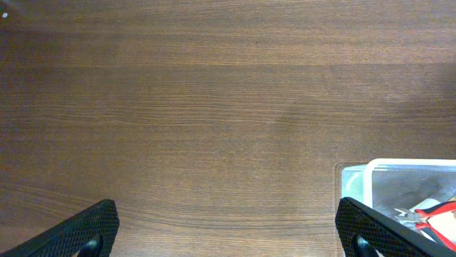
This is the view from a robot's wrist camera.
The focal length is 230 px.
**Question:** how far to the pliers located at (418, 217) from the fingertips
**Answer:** Distance is 36.4 cm.

